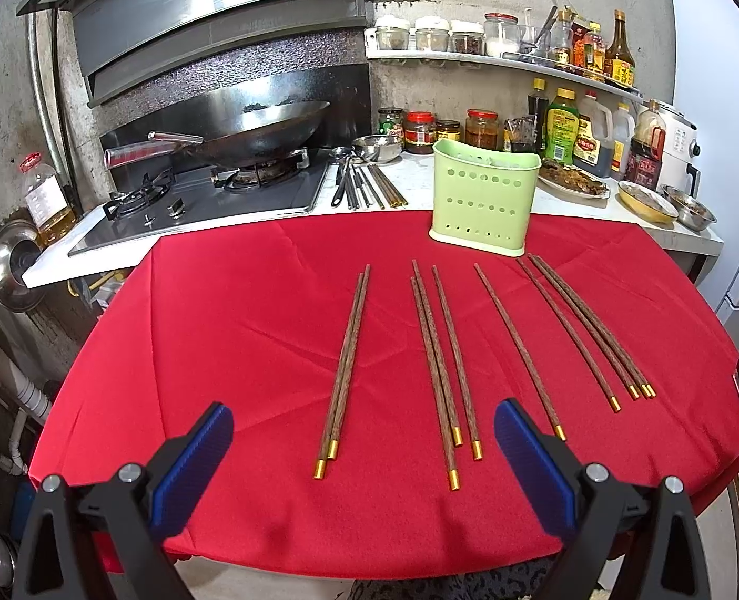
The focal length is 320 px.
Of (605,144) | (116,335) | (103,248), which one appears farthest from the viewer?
(605,144)

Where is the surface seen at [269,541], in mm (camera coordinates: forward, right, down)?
(179, -72, 175)

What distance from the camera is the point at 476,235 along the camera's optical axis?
1.414 feet

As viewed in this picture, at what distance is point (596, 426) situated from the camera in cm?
22.7

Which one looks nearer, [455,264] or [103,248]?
[455,264]

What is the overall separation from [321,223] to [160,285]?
10.89 inches

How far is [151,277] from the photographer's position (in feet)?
1.44

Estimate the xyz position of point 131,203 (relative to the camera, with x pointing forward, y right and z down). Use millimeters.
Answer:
(682, -647, -274)

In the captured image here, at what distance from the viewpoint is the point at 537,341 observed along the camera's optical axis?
0.31 m

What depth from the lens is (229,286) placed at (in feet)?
1.33

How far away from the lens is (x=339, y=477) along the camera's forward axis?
220 mm

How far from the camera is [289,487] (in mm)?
214

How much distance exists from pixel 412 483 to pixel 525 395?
13.1 cm

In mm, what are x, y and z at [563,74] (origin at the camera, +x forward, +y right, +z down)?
(565, 496, -584)

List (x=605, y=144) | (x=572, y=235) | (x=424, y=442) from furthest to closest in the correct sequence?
1. (x=605, y=144)
2. (x=572, y=235)
3. (x=424, y=442)

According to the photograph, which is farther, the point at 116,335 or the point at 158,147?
the point at 158,147

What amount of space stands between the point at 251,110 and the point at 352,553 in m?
0.99

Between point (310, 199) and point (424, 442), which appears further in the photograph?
point (310, 199)

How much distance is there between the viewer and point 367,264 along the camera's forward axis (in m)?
0.41

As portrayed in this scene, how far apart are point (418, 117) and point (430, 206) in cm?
36.9

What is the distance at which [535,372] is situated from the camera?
0.900 feet

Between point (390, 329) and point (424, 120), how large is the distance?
26.22 inches

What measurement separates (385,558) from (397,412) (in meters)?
0.12
